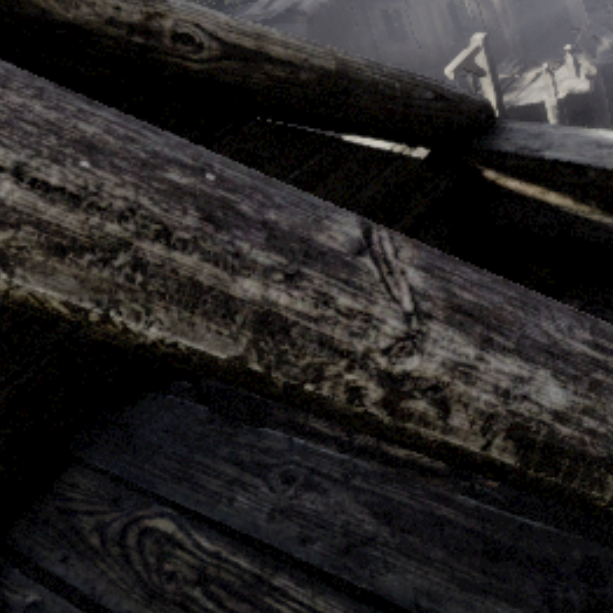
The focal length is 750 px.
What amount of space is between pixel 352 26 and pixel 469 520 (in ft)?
71.5

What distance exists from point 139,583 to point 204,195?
1.72 m

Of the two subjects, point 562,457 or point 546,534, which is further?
point 546,534

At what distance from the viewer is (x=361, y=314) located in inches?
56.3

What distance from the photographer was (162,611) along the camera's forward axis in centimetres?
257

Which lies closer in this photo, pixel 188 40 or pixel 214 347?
pixel 214 347

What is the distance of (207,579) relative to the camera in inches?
102

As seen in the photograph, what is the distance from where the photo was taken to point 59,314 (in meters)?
1.50

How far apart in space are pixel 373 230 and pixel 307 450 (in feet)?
4.72

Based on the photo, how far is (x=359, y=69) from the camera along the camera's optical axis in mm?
3973

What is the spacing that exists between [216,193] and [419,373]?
512 millimetres

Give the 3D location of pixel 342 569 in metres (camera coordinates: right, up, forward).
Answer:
(0.13, -0.79, 2.37)

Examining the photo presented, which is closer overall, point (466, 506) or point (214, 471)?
point (466, 506)

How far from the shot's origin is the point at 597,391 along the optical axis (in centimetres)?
150

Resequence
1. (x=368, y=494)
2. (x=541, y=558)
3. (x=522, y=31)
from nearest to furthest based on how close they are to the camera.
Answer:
(x=541, y=558), (x=368, y=494), (x=522, y=31)

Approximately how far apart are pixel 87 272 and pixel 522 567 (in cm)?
145

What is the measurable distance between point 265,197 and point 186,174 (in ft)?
0.49

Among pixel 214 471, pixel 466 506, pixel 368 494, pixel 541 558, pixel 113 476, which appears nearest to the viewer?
pixel 541 558

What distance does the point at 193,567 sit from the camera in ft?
8.69

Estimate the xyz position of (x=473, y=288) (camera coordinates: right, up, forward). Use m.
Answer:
(0.35, 0.04, 1.51)

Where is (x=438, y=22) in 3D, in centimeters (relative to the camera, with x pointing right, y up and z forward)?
(370, 790, 1996)

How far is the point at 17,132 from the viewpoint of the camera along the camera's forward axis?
4.50ft

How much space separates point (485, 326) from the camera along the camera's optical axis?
147 cm
